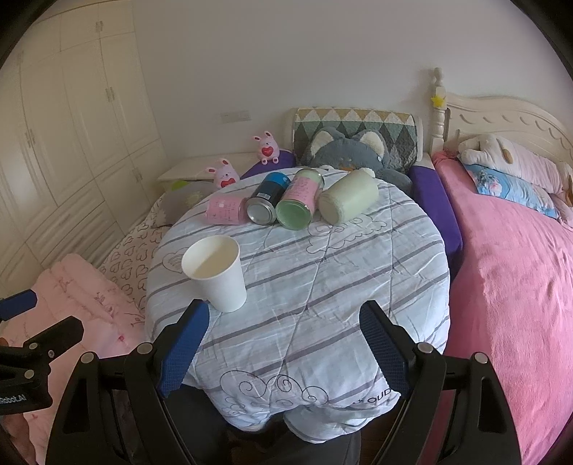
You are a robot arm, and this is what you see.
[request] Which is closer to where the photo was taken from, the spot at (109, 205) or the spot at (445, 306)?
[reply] spot at (445, 306)
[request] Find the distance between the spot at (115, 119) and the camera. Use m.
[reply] 1.28
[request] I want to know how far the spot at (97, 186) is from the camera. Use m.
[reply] 1.29
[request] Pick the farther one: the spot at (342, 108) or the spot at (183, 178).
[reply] spot at (183, 178)
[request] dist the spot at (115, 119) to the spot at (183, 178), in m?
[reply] 0.93
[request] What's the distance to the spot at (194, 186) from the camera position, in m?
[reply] 1.28
